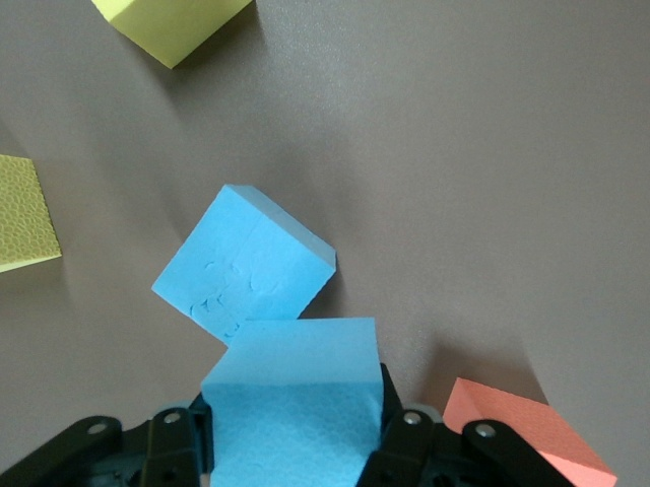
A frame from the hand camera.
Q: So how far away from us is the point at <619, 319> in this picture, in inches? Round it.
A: Roughly 9 in from the viewpoint.
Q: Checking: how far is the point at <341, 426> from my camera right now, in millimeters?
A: It's about 119 mm away.
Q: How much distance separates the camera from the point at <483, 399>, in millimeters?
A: Depth: 218 mm.
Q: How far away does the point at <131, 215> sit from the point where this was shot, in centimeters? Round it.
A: It's 23 cm away.
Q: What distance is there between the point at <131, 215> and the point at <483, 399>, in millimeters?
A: About 229 mm.
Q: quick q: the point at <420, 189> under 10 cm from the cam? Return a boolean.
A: false
